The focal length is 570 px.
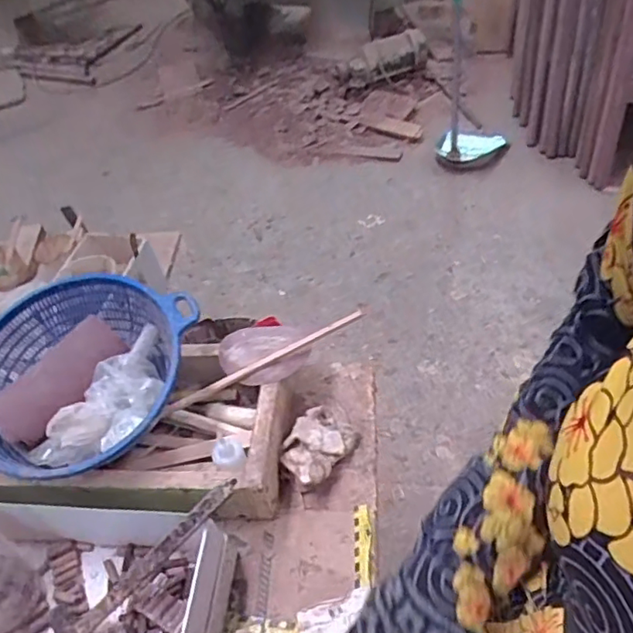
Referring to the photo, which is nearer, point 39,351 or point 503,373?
point 39,351

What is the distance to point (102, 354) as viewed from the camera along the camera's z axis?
26.11 inches

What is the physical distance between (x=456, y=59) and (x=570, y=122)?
0.725 meters

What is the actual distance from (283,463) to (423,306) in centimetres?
132.4

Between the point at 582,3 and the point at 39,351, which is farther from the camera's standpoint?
the point at 582,3

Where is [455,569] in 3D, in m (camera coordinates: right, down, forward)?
(0.095, 0.173, 0.393)

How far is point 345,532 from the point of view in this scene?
636mm

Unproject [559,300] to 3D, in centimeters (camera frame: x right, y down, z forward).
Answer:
(78.6, -5.1, 185.1)

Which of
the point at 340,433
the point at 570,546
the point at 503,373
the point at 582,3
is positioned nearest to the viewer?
the point at 570,546

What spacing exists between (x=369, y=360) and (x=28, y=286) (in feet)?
3.275

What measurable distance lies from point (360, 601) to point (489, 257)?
1589 millimetres

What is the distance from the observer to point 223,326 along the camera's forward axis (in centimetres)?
147.9

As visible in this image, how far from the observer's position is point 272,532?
2.117ft

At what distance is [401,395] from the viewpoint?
167.8cm

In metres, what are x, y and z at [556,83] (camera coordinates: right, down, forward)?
(0.898, -0.872, 2.143)

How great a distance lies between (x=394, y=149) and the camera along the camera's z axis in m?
2.510

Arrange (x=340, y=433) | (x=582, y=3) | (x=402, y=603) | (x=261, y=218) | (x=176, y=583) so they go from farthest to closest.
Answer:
(x=261, y=218), (x=582, y=3), (x=340, y=433), (x=176, y=583), (x=402, y=603)

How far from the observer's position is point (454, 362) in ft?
5.667

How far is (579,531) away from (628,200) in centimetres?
18.9

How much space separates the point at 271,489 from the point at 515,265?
1556mm

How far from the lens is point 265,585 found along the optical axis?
1.991 ft

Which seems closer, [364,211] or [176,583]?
[176,583]

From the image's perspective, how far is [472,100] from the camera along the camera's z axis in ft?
8.351
